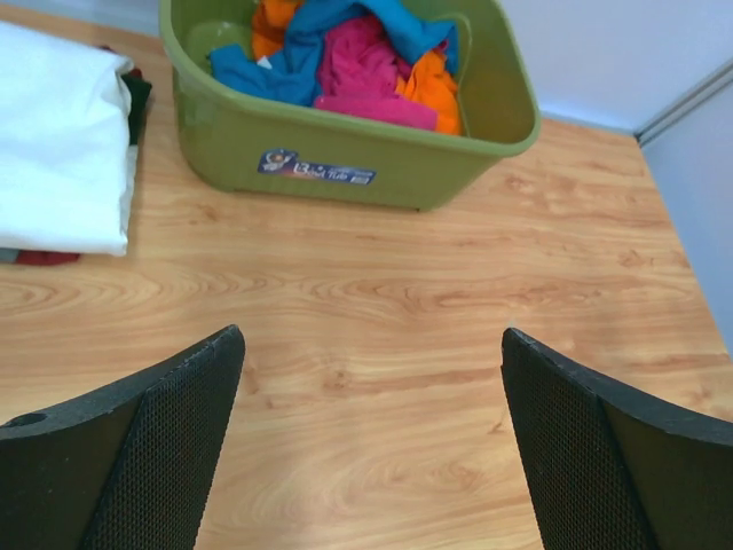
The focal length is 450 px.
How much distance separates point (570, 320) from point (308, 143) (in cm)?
44.1

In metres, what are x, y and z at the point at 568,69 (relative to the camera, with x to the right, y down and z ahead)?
(0.325, -0.349, 0.740)

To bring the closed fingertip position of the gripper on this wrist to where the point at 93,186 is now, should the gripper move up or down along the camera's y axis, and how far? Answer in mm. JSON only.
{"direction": "up", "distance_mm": 94}

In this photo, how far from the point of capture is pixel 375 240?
1.794 ft

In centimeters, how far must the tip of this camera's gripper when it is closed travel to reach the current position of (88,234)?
30.5

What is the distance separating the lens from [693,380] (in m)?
0.68

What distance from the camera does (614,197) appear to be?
78.7 cm

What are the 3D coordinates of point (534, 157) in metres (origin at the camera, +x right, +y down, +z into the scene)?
(0.265, -0.200, 0.739)

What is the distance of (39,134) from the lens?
1.157ft

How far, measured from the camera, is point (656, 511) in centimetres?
6.7

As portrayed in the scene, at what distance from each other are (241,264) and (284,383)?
0.432 feet

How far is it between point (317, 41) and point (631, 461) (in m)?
0.53

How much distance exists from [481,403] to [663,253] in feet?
1.65

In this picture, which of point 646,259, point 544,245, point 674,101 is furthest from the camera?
point 674,101

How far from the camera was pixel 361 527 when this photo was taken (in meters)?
0.41

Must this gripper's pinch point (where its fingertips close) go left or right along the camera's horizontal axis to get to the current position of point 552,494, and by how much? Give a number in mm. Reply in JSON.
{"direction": "right", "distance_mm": 44}

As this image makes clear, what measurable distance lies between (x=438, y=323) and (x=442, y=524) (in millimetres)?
213

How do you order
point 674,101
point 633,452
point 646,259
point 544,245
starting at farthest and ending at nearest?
point 674,101 > point 646,259 > point 544,245 > point 633,452

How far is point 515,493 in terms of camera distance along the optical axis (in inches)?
19.22

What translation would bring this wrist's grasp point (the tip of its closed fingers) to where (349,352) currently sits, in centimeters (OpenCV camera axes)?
(-2.5, 5.8, 32.8)

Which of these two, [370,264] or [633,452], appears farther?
[370,264]

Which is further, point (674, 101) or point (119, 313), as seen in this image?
point (674, 101)

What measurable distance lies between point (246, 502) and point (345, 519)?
3.63 inches

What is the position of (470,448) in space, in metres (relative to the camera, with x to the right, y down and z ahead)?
(0.105, 0.187, 0.488)

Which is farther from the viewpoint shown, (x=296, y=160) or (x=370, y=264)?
(x=370, y=264)

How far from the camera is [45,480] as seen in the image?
2.35 inches

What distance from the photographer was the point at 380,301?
0.52 m
